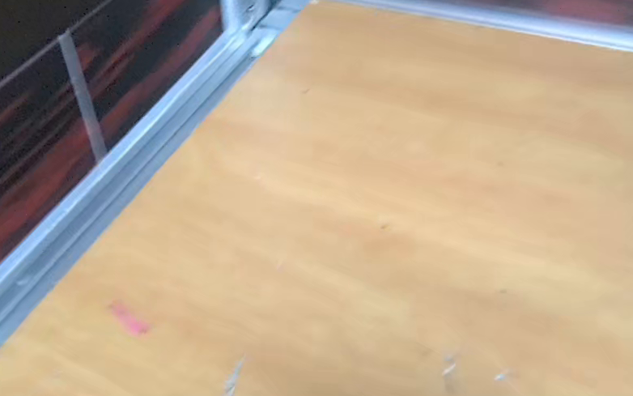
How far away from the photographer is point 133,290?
0.242 m

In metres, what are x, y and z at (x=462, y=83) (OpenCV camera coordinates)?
(0.086, -0.061, 0.365)

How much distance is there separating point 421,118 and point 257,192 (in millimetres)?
108

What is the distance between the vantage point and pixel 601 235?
10.51 inches

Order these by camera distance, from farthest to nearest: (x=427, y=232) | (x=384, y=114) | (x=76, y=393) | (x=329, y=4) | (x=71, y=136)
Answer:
(x=329, y=4), (x=384, y=114), (x=71, y=136), (x=427, y=232), (x=76, y=393)

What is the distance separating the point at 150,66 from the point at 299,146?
114 millimetres

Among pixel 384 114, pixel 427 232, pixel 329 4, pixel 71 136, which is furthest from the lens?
pixel 329 4

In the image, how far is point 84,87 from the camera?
31.0 cm

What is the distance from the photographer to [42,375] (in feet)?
0.678

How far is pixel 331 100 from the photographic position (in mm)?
354

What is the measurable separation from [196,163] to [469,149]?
5.86 inches

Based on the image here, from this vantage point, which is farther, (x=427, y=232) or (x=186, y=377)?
(x=427, y=232)

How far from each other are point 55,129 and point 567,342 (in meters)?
0.266

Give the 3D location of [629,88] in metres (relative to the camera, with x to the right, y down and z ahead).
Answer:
(0.178, -0.054, 0.360)

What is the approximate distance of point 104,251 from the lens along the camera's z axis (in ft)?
0.857

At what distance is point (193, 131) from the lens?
13.23 inches

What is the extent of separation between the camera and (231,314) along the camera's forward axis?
0.754ft

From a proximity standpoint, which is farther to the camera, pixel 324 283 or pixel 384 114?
pixel 384 114

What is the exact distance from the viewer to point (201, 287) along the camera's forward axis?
24.2 centimetres

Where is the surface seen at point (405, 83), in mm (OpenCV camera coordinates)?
(52, -62, 367)

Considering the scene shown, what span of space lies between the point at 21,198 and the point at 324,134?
170mm

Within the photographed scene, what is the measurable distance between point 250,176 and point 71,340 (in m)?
0.125

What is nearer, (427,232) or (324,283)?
(324,283)
